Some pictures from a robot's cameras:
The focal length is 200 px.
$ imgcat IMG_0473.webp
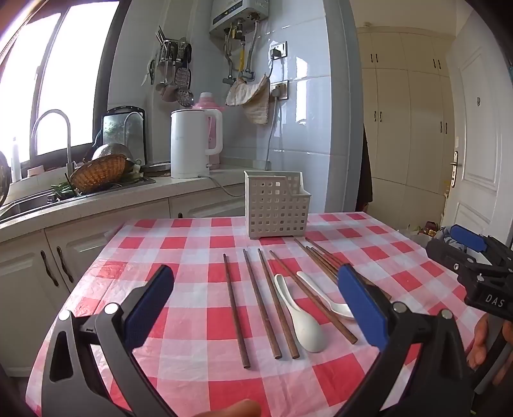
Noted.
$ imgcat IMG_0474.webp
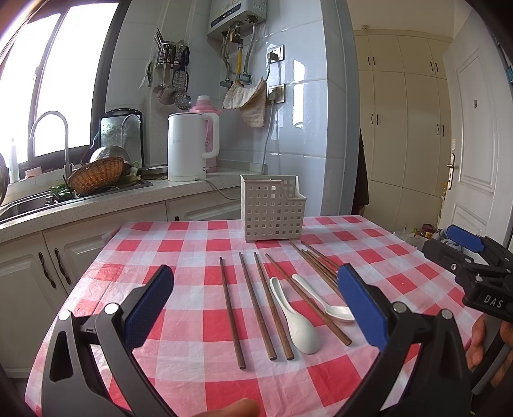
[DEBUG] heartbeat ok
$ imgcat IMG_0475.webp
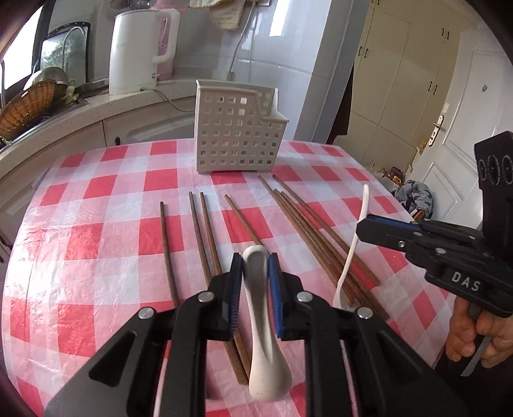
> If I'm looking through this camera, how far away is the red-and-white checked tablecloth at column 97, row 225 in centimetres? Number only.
20.2
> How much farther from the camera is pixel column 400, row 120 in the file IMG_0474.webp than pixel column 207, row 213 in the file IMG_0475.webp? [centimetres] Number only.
137.9
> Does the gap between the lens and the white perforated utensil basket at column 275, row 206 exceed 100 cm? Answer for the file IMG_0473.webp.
No.
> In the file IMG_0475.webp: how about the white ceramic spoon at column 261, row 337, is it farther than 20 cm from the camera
No.
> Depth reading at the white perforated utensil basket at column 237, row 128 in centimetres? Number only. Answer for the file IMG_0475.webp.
28.1
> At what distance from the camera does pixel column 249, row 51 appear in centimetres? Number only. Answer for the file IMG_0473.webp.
73.8
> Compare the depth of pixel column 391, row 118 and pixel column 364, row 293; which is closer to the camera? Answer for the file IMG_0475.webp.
pixel column 364, row 293
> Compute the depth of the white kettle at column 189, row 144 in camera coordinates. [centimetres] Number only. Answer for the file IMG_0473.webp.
63.2
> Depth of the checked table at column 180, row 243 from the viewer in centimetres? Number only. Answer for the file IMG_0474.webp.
43.7
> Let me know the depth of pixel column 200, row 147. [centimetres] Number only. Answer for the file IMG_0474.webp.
66.5
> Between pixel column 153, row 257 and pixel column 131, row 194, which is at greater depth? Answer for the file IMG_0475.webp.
pixel column 131, row 194
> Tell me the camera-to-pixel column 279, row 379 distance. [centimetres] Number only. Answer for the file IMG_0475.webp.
9.2
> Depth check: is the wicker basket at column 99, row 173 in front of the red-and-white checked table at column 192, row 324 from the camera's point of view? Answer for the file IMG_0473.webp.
No.
